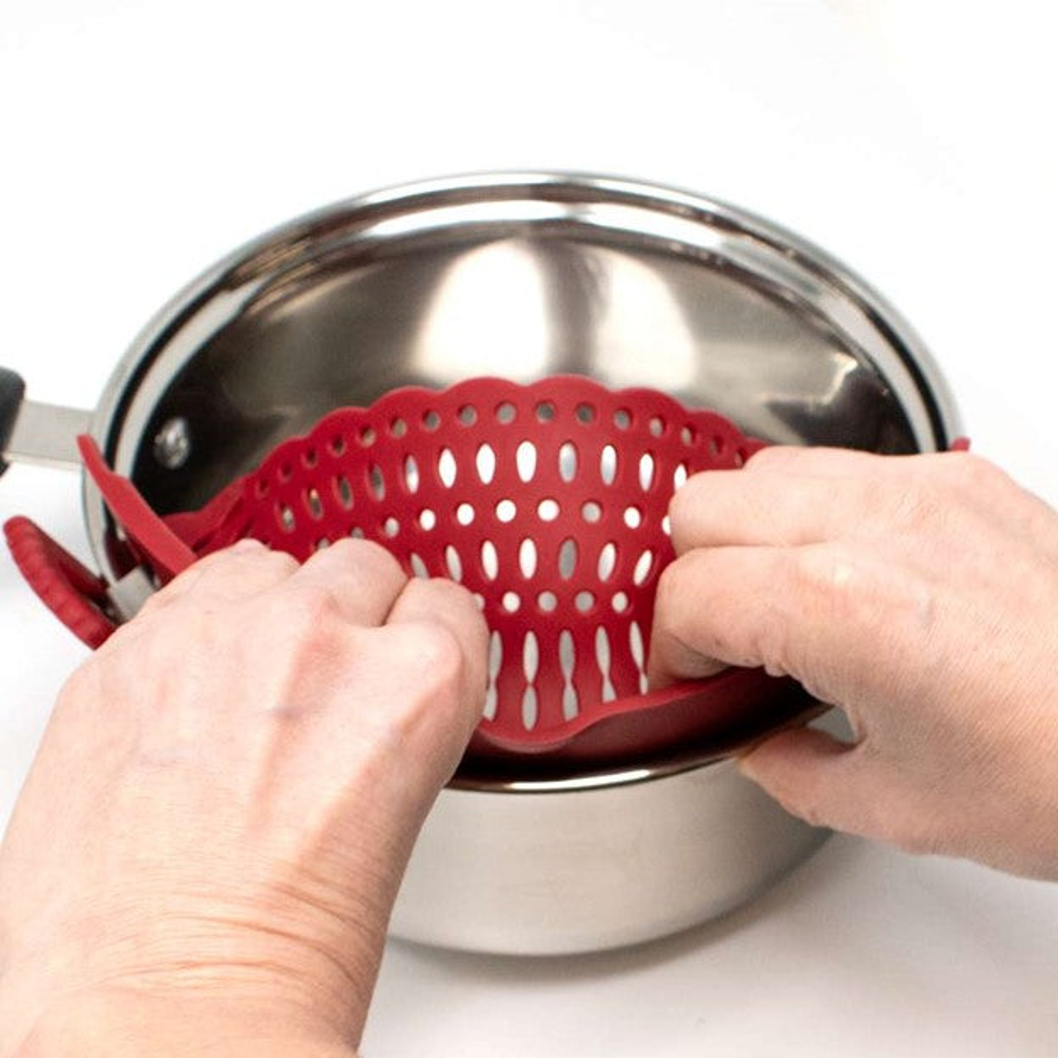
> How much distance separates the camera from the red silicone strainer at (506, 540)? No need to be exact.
62 centimetres
